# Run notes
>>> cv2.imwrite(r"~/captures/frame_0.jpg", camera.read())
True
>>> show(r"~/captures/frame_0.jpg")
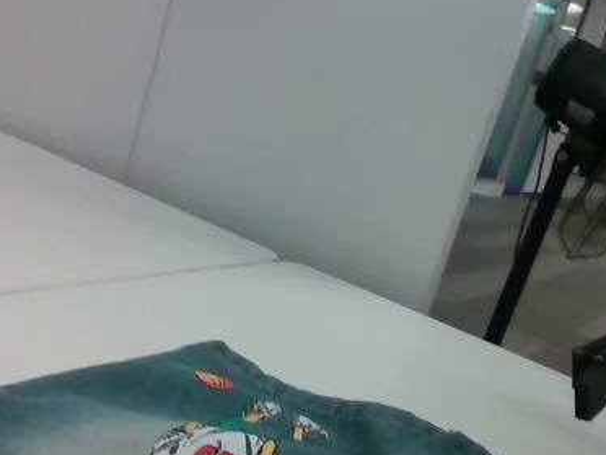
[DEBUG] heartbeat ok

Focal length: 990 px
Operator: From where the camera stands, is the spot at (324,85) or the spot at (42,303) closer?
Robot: Pretty sure it's the spot at (42,303).
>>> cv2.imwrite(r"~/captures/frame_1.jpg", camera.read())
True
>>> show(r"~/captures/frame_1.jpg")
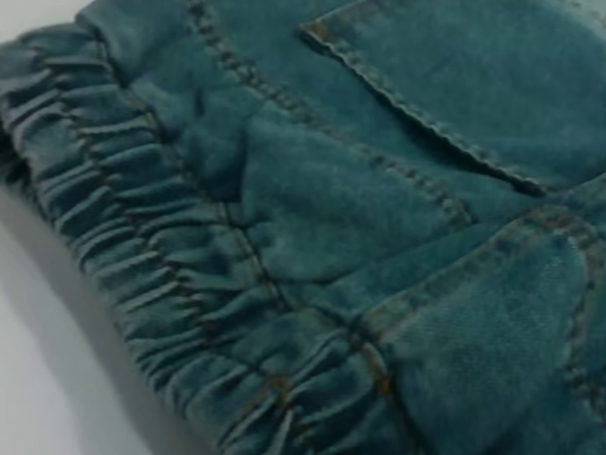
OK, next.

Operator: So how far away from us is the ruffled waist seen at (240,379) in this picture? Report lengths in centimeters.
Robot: That's 25.2 centimeters.
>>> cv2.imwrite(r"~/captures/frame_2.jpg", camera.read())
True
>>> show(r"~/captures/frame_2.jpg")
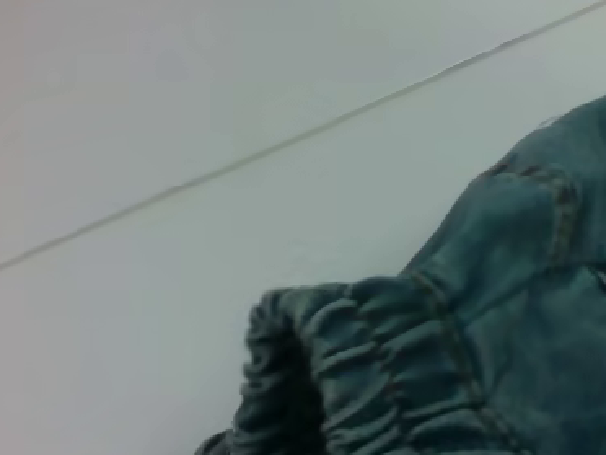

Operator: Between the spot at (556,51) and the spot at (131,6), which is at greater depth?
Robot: It's the spot at (131,6).
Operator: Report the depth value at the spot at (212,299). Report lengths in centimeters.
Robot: About 33.8 centimeters.
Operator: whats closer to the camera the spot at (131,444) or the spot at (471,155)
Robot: Going with the spot at (131,444).
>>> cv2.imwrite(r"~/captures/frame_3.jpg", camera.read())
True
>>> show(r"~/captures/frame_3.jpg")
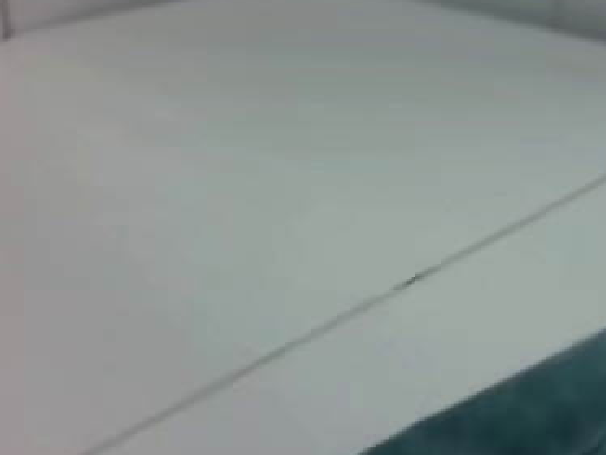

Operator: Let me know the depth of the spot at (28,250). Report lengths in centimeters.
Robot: It's about 58.2 centimeters away.
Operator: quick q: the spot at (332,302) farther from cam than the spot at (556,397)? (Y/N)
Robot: Y.
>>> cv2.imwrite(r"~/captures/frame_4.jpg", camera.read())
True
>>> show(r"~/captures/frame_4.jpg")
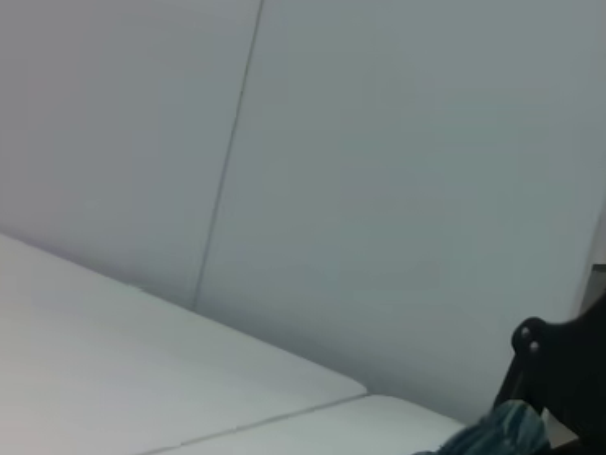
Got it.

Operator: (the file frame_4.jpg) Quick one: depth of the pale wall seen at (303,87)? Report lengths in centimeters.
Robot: Close to 102.8 centimeters.
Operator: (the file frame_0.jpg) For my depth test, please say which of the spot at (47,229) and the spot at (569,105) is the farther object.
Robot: The spot at (569,105) is farther.
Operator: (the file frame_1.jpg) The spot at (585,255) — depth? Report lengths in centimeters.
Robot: It's 29.2 centimeters away.
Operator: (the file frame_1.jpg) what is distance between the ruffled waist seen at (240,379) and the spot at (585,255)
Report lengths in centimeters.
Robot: Just about 11.1 centimeters.
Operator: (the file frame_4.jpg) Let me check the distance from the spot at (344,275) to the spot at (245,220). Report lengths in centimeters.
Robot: Best guess: 13.0 centimeters.
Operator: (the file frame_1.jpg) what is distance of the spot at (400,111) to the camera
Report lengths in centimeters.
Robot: The depth is 34.6 centimeters.
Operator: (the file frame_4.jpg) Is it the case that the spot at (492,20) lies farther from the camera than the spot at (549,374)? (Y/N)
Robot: Y.
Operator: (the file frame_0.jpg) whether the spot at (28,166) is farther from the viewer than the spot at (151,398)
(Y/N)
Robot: Y.
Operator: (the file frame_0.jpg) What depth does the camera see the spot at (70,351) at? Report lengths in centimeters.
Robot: 61.6 centimeters or so.
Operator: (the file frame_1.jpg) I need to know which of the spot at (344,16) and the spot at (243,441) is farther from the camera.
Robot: The spot at (344,16).
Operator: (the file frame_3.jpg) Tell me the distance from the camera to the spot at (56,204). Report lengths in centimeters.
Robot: Estimated at 63.7 centimeters.
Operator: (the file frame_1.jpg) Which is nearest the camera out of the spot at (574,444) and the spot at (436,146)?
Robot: The spot at (574,444), it seems.
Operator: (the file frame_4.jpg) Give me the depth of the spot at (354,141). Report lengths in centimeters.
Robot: Approximately 100.1 centimeters.
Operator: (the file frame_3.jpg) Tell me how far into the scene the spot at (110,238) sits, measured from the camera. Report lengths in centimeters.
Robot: It's 59.5 centimeters away.
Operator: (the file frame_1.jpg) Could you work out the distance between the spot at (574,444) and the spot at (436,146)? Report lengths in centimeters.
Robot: Best guess: 12.3 centimeters.
